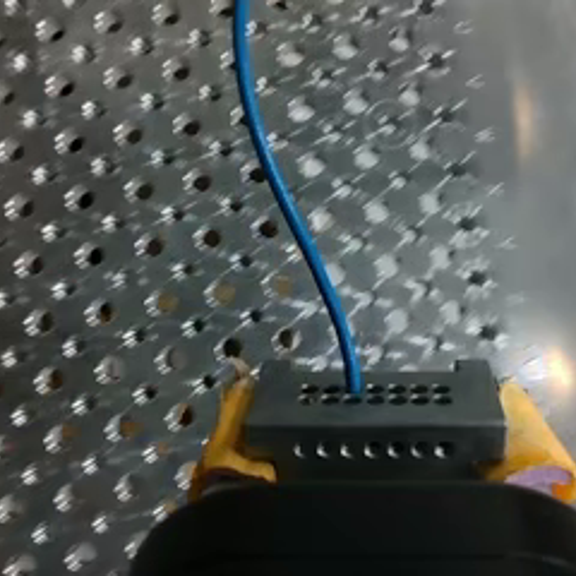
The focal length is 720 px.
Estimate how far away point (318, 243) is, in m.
0.253
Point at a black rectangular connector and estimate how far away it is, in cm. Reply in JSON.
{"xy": [414, 430], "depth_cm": 11.0}
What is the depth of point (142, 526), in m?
0.243
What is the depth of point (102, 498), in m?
0.243
